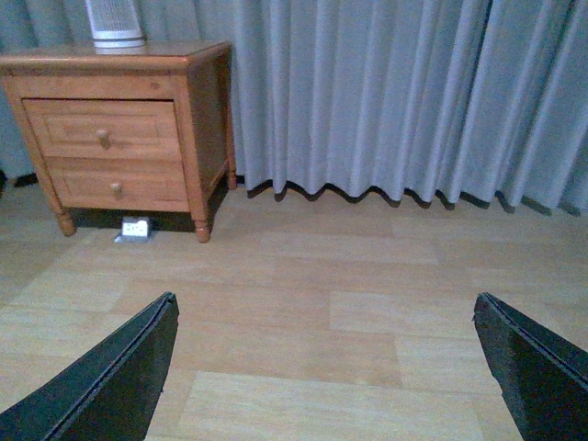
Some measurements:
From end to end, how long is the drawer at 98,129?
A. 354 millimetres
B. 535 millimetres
A. 354 millimetres
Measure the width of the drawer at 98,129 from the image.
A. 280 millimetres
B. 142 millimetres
B. 142 millimetres
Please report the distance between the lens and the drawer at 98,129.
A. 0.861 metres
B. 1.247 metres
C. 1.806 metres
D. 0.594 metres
A. 0.861 metres
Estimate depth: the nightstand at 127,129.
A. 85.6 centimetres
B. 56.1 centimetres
A. 85.6 centimetres
